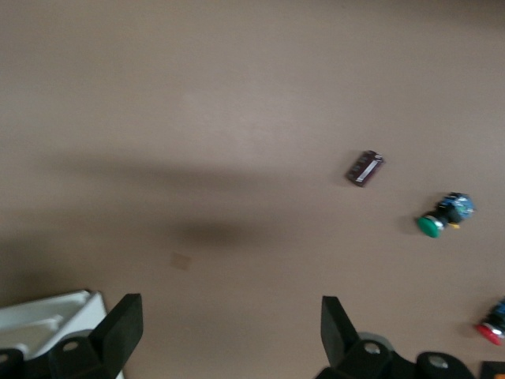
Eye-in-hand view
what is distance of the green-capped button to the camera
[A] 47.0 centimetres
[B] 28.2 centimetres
A
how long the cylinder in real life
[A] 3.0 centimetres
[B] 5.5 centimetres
B
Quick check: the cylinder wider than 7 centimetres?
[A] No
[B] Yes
A
